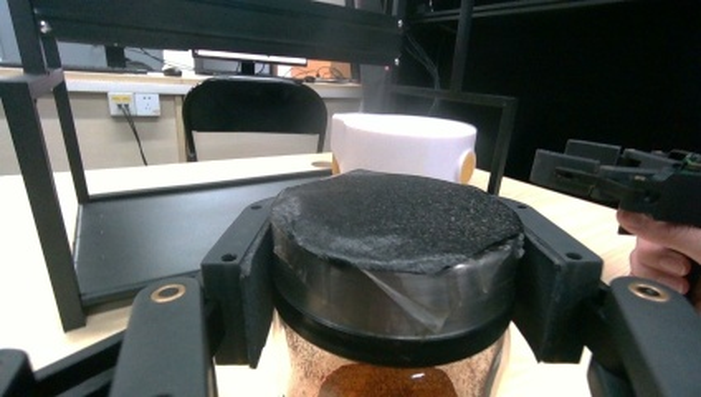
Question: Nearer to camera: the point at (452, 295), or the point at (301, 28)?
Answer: The point at (452, 295) is nearer the lens.

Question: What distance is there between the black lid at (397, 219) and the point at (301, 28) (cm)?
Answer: 35.4 cm or so.

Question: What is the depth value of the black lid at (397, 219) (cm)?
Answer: Estimated at 8.0 cm.

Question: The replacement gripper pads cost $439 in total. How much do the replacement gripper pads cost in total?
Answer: $439

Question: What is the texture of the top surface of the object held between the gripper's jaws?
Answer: It looks rough and grainy.

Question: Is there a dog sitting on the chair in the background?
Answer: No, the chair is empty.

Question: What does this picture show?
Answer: A black gripper holds the dark lid of a clear container over a light wooden table, with a white container, a black metal rack and a black chair behind it.

